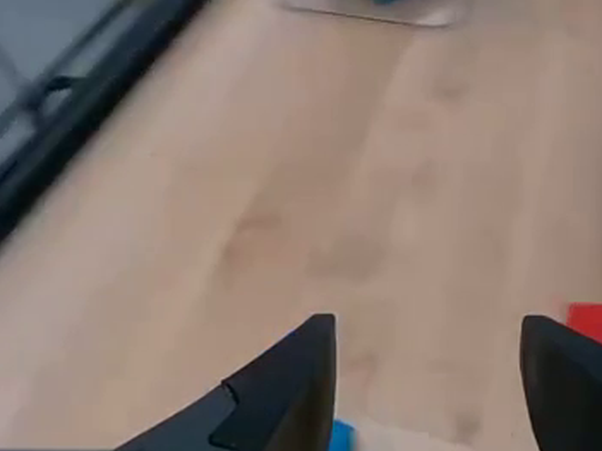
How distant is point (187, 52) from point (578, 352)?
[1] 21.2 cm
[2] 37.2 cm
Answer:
2
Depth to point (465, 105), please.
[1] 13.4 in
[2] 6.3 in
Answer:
1
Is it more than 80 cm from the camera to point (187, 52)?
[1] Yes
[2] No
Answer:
2
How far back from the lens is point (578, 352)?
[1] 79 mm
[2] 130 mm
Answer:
1
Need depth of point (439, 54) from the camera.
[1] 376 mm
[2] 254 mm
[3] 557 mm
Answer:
1
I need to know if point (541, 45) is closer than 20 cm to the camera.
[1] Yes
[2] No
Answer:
2
